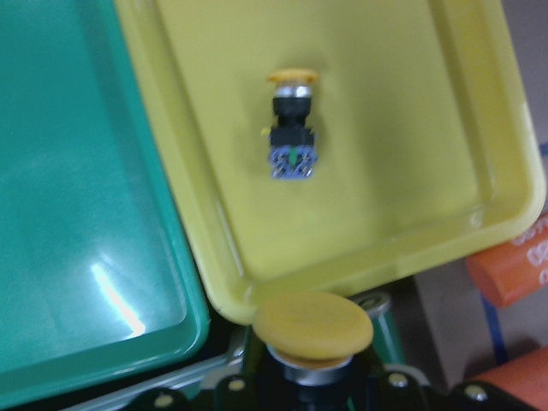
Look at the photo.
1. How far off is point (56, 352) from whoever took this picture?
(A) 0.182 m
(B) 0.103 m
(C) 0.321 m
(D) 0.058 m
C
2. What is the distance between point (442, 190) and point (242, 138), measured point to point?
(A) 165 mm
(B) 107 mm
A
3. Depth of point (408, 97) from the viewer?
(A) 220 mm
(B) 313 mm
B
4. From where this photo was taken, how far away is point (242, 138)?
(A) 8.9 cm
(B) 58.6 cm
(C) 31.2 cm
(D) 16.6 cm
C
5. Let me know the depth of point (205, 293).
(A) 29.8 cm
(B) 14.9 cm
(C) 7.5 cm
A
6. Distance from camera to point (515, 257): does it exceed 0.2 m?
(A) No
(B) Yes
B
